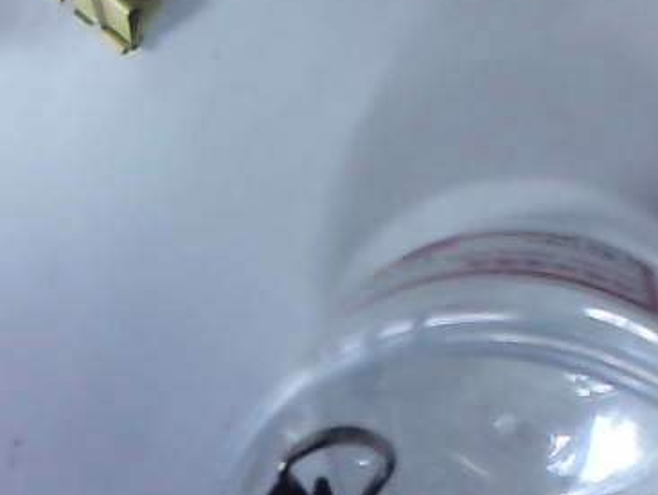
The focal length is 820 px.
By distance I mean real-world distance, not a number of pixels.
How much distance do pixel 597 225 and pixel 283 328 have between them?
0.078 m

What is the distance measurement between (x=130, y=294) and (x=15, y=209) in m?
0.036

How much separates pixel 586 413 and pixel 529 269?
0.104ft

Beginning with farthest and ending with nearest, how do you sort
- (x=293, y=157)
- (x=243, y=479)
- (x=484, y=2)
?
(x=243, y=479), (x=293, y=157), (x=484, y=2)

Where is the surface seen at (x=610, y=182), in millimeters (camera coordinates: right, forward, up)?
(59, 169, 14)

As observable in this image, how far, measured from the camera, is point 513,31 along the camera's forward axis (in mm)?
166

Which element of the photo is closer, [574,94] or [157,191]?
[574,94]

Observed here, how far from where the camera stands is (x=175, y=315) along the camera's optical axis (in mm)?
209

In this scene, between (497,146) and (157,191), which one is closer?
(497,146)

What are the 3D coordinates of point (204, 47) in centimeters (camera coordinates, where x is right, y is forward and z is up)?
(-2.9, 18.6, 4.6)

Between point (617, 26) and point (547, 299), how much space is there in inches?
2.27

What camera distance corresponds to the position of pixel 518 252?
6.81 inches

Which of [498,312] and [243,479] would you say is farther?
[243,479]

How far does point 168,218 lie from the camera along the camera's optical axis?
0.202m

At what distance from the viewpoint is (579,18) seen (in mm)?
162

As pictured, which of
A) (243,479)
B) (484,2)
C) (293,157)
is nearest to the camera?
(484,2)

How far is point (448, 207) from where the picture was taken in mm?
180

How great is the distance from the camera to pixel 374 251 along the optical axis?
188 millimetres

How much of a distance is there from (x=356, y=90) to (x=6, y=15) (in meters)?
0.088

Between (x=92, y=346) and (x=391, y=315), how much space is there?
84 mm

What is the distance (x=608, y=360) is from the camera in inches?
6.39

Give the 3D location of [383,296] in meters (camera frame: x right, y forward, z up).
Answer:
(0.012, 0.184, -0.011)

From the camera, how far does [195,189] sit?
7.77 inches
